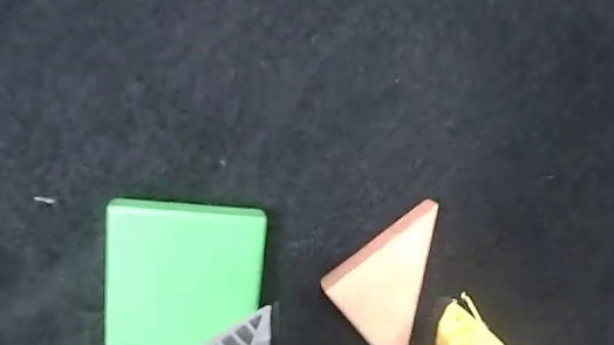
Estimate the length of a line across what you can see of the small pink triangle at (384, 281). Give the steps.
True size: about 2.4 cm
Opposite edges: (332, 270), (420, 289)
Size in pixels = sqrt((420 - 332)^2 + (289 - 270)^2) = 90 px
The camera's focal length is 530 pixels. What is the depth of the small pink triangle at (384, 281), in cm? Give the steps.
Depth = focal length * true size / size in pixels = 530 * 2.4 / 90 = 14.1 cm
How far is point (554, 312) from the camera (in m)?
0.150
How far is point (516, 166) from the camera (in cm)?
13.4
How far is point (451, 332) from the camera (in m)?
0.114
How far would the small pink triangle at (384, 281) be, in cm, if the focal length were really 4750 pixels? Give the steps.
Depth = focal length * true size / size in pixels = 4750 * 2.4 / 90 = 126.7 cm
